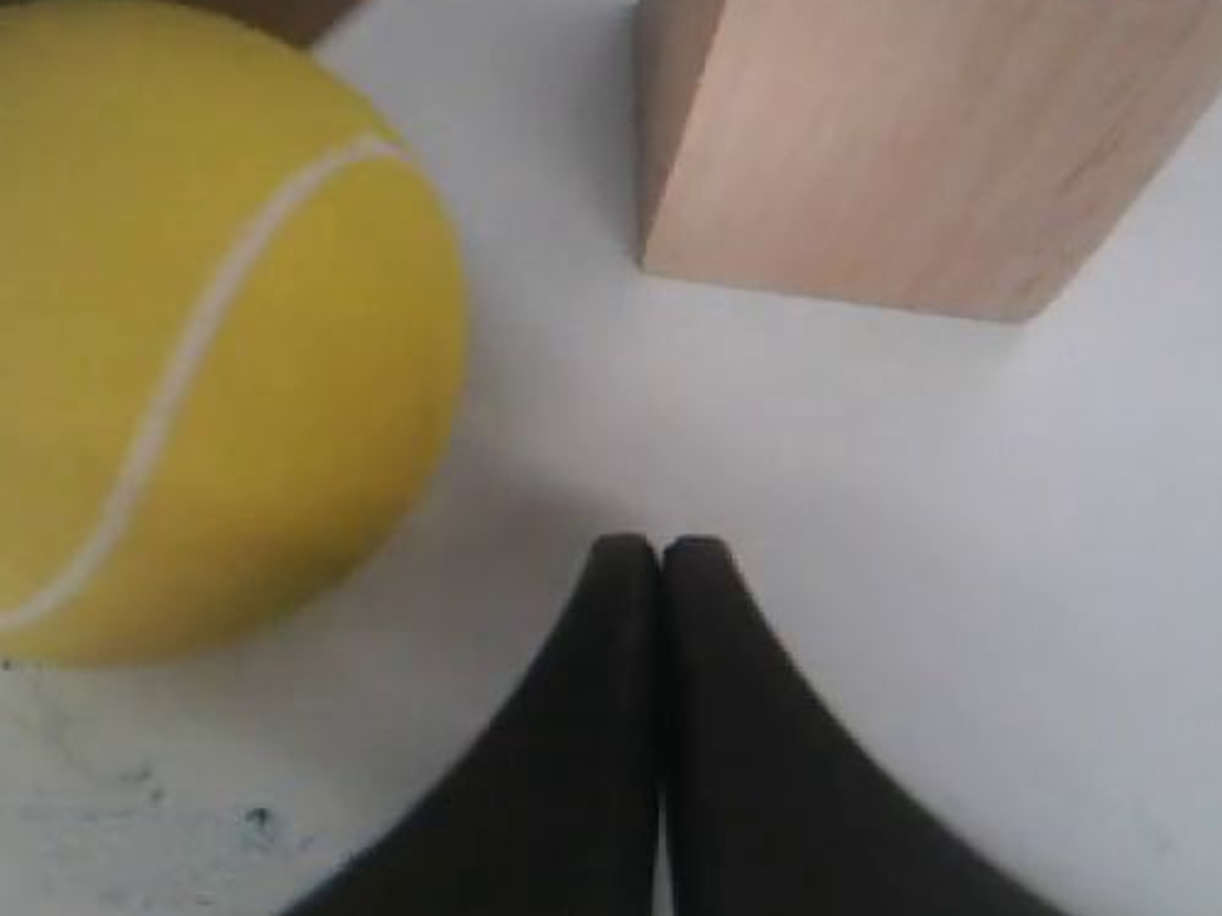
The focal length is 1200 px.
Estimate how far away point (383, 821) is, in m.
0.119
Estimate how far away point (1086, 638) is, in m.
0.149
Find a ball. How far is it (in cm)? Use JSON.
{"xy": [165, 297], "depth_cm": 9.7}
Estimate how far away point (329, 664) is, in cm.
12.7
